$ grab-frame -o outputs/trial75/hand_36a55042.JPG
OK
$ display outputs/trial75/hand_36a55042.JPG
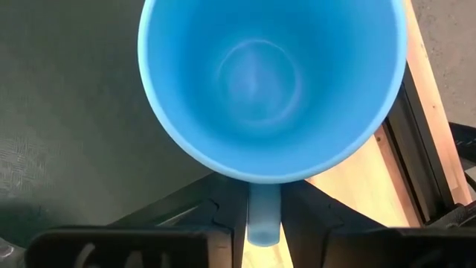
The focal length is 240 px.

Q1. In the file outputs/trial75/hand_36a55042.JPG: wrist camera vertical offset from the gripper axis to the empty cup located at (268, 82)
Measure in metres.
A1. Up 0.036 m.

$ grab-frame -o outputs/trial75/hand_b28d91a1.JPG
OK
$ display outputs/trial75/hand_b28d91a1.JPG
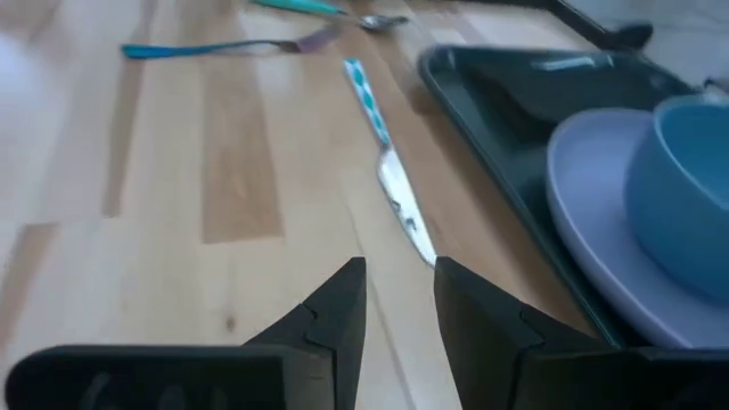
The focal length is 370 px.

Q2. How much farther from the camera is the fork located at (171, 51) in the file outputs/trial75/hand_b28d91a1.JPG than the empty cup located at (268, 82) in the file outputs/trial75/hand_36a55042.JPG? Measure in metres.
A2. 0.181 m.

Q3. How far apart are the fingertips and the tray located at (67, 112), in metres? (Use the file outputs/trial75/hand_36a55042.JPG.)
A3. 0.153 m.

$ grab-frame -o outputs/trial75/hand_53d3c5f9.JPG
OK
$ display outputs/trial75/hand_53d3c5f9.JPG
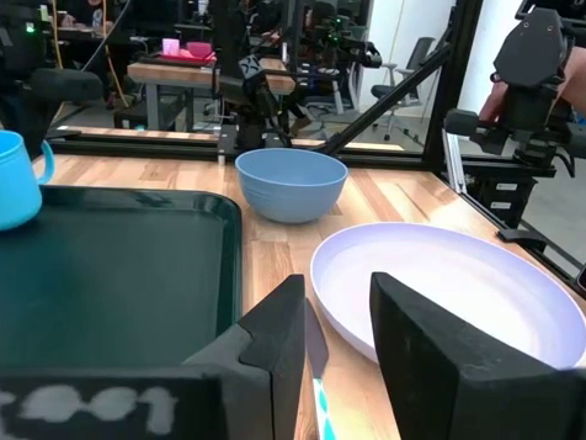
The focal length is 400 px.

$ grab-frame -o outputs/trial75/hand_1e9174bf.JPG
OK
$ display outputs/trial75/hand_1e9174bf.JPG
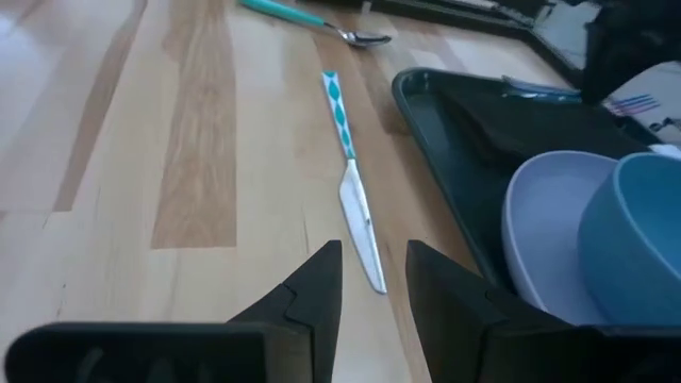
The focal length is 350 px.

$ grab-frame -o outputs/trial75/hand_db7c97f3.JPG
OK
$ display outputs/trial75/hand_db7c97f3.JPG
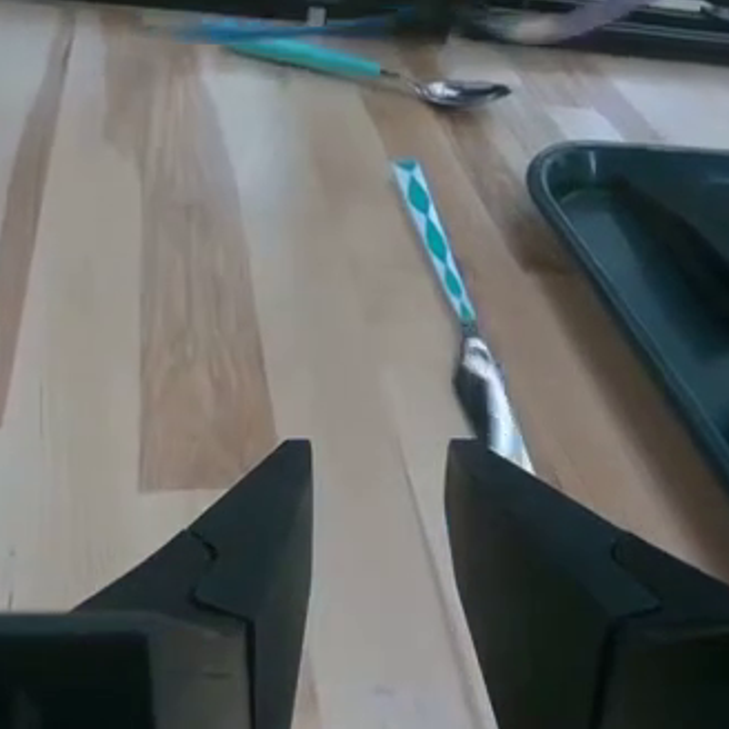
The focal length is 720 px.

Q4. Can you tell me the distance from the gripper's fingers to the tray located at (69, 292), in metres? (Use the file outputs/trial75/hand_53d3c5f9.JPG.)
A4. 0.343 m.

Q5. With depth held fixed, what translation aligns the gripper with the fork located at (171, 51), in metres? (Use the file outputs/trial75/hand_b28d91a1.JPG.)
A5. Left 0.182 m, up 0.071 m.

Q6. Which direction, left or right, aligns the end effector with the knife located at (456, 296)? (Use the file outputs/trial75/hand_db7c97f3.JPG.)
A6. Right.

